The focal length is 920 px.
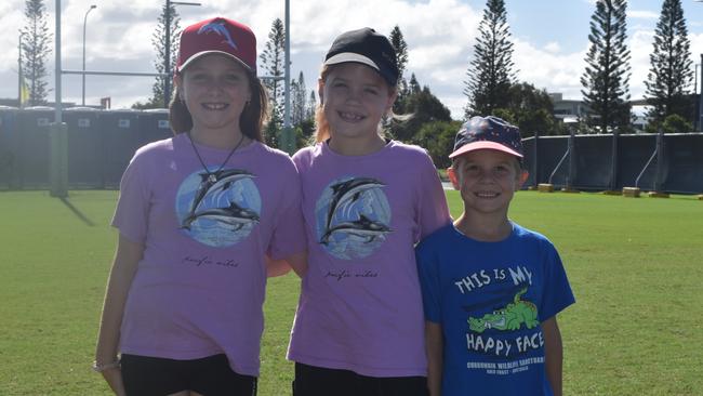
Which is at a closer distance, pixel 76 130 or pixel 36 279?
pixel 36 279

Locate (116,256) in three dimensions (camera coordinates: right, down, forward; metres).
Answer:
(-0.71, 0.18, 2.78)

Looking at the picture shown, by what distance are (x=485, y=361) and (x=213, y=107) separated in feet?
3.87

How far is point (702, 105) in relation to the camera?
173ft

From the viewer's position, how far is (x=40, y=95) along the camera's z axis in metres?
59.9

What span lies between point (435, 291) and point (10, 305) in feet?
16.8

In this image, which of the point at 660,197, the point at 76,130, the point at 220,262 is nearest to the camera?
the point at 220,262

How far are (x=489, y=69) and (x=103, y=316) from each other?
4995cm

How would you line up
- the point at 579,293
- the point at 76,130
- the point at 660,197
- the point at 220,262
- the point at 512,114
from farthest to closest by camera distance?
the point at 512,114
the point at 76,130
the point at 660,197
the point at 579,293
the point at 220,262

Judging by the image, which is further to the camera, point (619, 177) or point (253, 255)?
point (619, 177)

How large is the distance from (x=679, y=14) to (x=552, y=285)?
50476mm

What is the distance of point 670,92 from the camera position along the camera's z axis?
53.3 meters

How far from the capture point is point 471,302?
295cm

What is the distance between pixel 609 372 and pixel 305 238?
268 cm

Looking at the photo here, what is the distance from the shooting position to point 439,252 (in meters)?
2.98

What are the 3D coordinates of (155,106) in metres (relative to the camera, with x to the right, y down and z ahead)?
(-12.87, -5.99, 60.41)

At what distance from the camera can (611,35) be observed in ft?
154

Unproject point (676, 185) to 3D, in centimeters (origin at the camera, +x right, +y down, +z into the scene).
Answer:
(1038, -40, 2944)

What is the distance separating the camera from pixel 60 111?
2636 centimetres

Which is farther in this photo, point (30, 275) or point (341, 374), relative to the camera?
point (30, 275)

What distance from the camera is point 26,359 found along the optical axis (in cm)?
531

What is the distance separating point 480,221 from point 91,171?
35039 millimetres

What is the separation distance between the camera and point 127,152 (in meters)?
36.6
